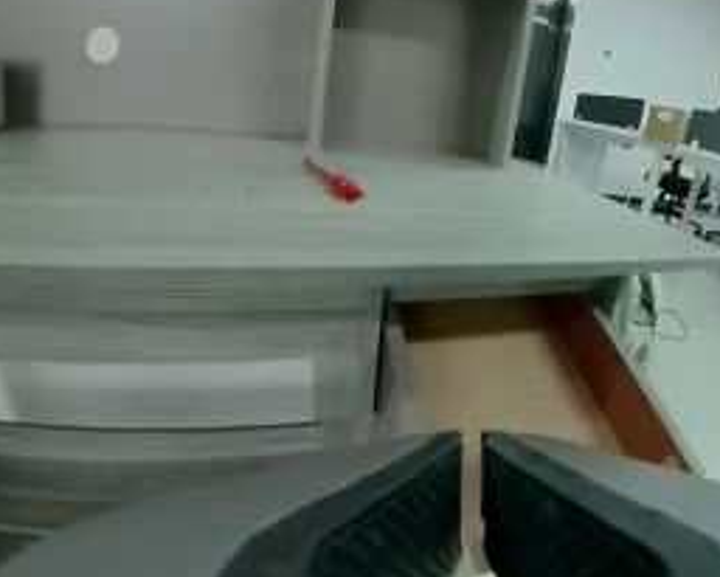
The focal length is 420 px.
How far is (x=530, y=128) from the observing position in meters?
3.34

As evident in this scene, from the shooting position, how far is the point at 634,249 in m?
0.26

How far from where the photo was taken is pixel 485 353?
349 millimetres

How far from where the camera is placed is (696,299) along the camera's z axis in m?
1.79

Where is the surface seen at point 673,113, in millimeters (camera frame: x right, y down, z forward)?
(1899, -1067, 1985)

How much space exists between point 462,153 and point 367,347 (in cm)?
43.6

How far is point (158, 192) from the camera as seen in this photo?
29.2 centimetres

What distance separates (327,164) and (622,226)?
29.3 centimetres

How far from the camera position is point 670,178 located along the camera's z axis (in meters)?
2.65

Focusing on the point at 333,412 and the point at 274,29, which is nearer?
the point at 333,412

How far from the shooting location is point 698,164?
188.6 cm

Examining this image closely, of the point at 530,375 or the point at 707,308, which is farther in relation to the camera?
the point at 707,308

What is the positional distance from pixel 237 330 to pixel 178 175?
156 millimetres

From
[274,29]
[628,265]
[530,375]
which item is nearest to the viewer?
[628,265]

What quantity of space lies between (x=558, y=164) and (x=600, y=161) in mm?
405

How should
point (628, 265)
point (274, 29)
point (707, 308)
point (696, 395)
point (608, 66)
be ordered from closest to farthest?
1. point (628, 265)
2. point (274, 29)
3. point (696, 395)
4. point (707, 308)
5. point (608, 66)

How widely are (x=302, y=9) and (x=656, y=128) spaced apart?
2622 millimetres

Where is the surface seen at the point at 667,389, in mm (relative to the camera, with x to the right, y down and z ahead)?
(1002, 379, 1170)

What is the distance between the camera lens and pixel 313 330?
0.878ft

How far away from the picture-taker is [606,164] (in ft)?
10.98

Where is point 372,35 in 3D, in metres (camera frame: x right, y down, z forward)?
(0.003, -0.353, 0.538)

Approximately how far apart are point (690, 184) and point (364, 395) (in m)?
3.43
